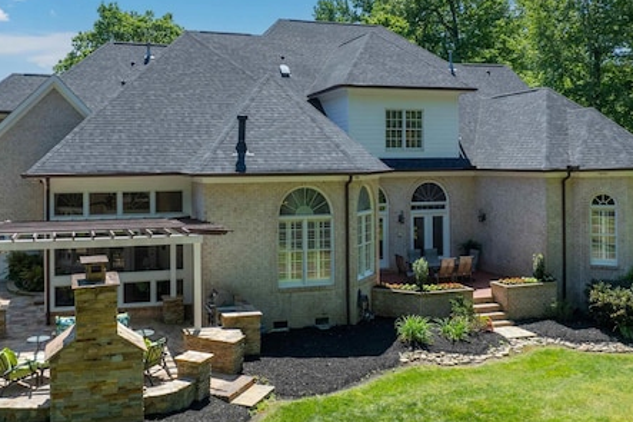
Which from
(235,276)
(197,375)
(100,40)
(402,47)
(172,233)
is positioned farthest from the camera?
(100,40)

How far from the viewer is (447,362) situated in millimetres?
13646

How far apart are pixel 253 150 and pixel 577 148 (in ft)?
36.7

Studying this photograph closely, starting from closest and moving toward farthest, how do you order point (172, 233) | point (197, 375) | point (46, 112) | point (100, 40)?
point (197, 375) → point (172, 233) → point (46, 112) → point (100, 40)

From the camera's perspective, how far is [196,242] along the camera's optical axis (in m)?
12.2

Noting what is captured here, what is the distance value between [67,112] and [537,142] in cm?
1705

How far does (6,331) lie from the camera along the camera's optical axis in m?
12.9

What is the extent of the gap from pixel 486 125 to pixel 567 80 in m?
11.3

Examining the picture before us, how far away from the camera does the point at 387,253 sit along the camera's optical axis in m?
20.7

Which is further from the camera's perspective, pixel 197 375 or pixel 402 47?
pixel 402 47

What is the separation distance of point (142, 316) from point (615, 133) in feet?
55.0

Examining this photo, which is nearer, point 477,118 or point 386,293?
point 386,293

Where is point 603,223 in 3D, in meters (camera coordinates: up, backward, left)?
(-0.40, -18.38, -9.32)

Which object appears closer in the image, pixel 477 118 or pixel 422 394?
pixel 422 394

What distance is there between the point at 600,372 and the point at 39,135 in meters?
19.0

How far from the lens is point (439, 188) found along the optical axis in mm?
21365

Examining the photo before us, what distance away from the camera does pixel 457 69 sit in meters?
27.1

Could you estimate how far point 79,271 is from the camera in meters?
15.1

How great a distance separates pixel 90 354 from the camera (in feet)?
27.7

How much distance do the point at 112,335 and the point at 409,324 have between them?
8.41 metres

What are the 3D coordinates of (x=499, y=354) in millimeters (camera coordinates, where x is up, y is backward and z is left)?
(-3697, -14449, -4696)

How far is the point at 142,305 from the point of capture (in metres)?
15.0

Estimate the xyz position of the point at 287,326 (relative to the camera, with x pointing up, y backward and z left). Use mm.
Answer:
(-3218, -14941, 826)
